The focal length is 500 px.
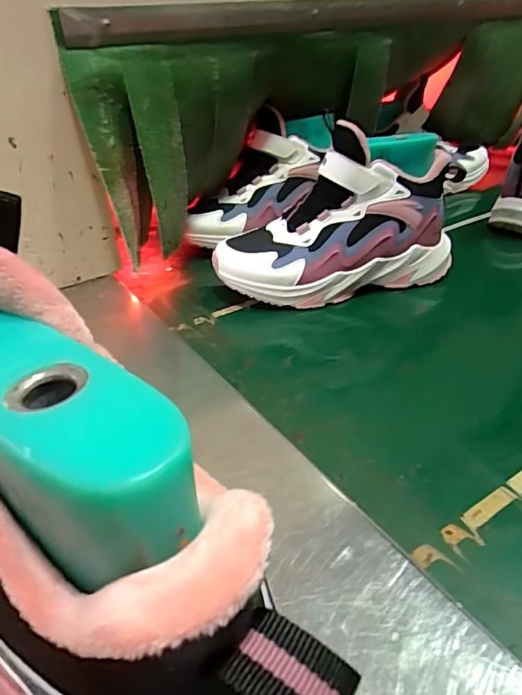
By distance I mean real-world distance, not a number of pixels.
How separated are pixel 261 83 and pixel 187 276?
23.7 cm

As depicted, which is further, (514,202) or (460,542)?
(514,202)

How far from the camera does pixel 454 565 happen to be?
0.26 m

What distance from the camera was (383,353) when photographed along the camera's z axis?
61.8 cm

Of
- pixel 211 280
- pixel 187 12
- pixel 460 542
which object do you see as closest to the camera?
pixel 460 542

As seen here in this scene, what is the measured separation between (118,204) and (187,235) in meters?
0.14

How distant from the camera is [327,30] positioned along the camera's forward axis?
56.6 centimetres

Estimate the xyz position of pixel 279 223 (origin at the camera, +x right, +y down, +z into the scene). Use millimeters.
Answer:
(20, -130, 528)

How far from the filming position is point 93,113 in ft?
1.55

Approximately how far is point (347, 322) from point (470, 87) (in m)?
0.49

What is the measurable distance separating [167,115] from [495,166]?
636mm

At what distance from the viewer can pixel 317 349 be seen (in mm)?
543

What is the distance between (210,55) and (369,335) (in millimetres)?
332

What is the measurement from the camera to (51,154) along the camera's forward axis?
1.565ft

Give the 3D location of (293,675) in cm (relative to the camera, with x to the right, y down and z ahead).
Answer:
(0.6, 6.1, 9.4)

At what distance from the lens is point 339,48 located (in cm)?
58.9

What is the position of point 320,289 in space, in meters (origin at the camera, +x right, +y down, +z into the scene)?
(0.060, -0.059, 0.508)

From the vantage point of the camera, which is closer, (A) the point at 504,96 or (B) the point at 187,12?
(B) the point at 187,12

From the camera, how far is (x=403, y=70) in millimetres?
703

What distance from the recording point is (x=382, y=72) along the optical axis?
25.36 inches

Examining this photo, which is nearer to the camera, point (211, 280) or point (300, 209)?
point (300, 209)

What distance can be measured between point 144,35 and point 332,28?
22.0 cm

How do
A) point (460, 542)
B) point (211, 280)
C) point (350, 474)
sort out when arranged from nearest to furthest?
point (460, 542), point (350, 474), point (211, 280)
